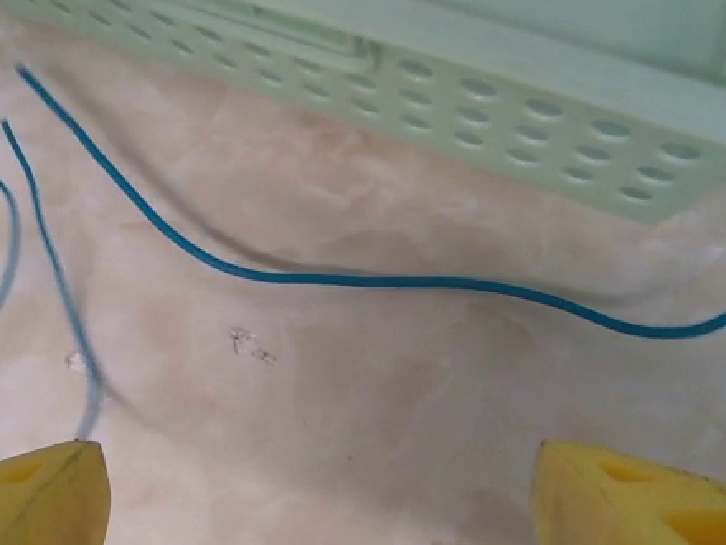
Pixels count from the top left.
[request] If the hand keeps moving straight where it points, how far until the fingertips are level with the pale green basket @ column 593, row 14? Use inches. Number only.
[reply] 5.6
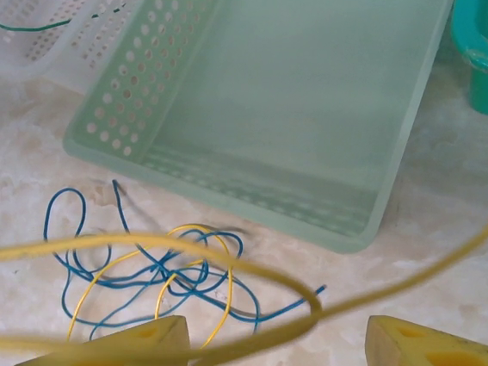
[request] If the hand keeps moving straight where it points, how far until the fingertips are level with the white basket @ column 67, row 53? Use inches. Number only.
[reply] 9.2
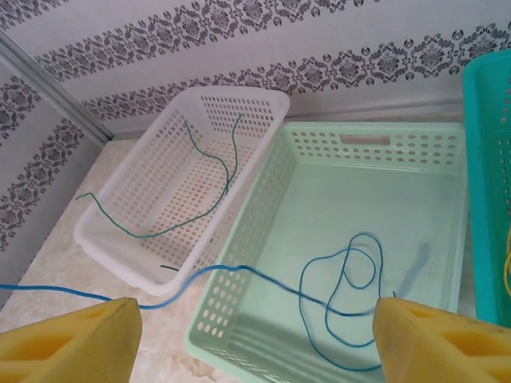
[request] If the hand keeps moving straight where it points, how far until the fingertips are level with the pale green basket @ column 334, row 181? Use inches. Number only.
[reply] 14.7
